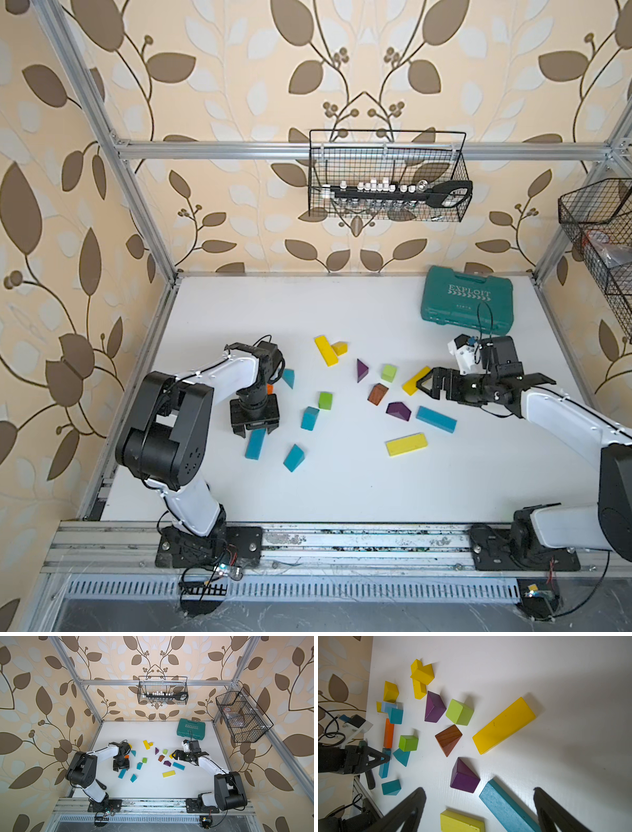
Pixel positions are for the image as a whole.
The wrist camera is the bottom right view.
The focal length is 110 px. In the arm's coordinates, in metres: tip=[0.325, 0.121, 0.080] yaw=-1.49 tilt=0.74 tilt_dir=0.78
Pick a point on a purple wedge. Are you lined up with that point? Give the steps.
Purple wedge: pixel (464, 777)
Going straight down, the gripper lands at: (504, 773)
Gap right in the picture ≈ -0.057 m
Gap up in the picture ≈ -0.008 m
Picture right, in the arm's axes = (cos(yaw), sin(yaw)) = (cos(-1.49), sin(-1.49)) = (0.081, -0.997)
Picture up, in the arm's axes = (-sin(yaw), cos(yaw)) = (0.997, 0.081)
Move = gap right × picture right + gap up × picture up = -0.057 × (0.081, -0.997) + (-0.008) × (0.997, 0.081) = (-0.013, 0.056) m
New position = tip + move = (0.325, 0.121) + (-0.013, 0.056) = (0.312, 0.177) m
Length of the move = √((-0.013)² + 0.056²) = 0.057 m
Lined up (within 0.02 m)? 0.057 ≥ 0.02, so no
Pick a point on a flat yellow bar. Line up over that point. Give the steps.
Flat yellow bar: pixel (462, 822)
Going straight down, the gripper lands at: (504, 773)
Gap right in the picture ≈ -0.068 m
Gap up in the picture ≈ -0.081 m
Picture right, in the arm's axes = (cos(yaw), sin(yaw)) = (cos(-1.49), sin(-1.49)) = (0.081, -0.997)
Picture up, in the arm's axes = (-sin(yaw), cos(yaw)) = (0.997, 0.081)
Move = gap right × picture right + gap up × picture up = -0.068 × (0.081, -0.997) + (-0.081) × (0.997, 0.081) = (-0.086, 0.061) m
New position = tip + move = (0.325, 0.121) + (-0.086, 0.061) = (0.239, 0.182) m
Length of the move = √((-0.086)² + 0.061²) = 0.105 m
Lined up before the move (within 0.02 m)? 0.105 ≥ 0.02, so no
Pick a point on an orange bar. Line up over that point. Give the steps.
Orange bar: pixel (388, 732)
Going straight down, the gripper lands at: (504, 773)
Gap right in the picture ≈ -0.366 m
Gap up in the picture ≈ 0.066 m
Picture right, in the arm's axes = (cos(yaw), sin(yaw)) = (cos(-1.49), sin(-1.49)) = (0.081, -0.997)
Picture up, in the arm's axes = (-sin(yaw), cos(yaw)) = (0.997, 0.081)
Move = gap right × picture right + gap up × picture up = -0.366 × (0.081, -0.997) + 0.066 × (0.997, 0.081) = (0.036, 0.370) m
New position = tip + move = (0.325, 0.121) + (0.036, 0.370) = (0.361, 0.491) m
Length of the move = √(0.036² + 0.370²) = 0.372 m
Lined up before the move (within 0.02 m)? 0.372 ≥ 0.02, so no
